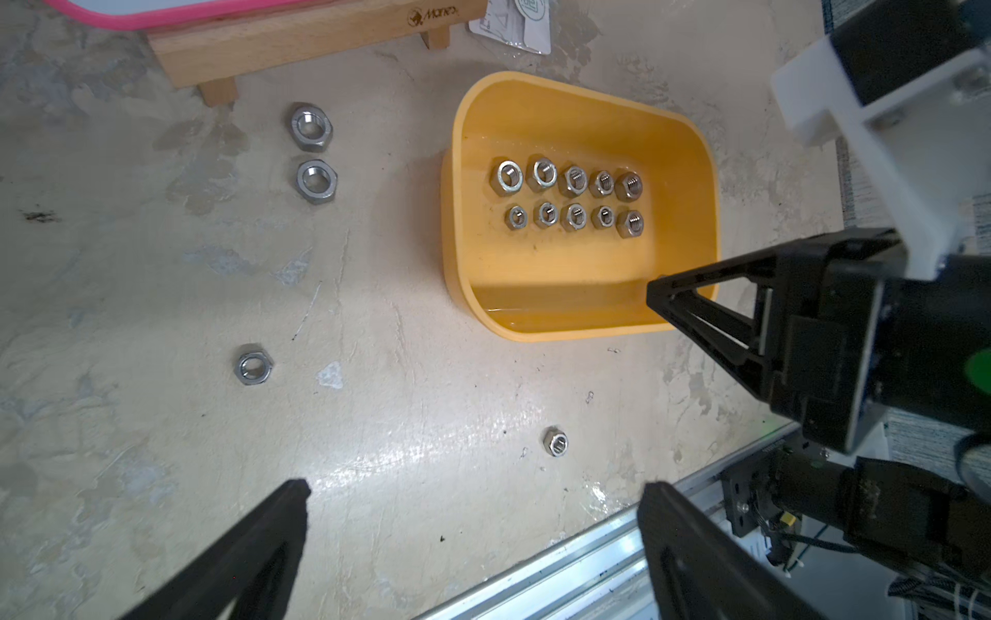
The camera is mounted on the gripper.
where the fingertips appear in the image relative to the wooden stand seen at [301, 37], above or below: Below.
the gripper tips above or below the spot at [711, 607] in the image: Above.
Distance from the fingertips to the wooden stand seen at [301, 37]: 22.2 centimeters.
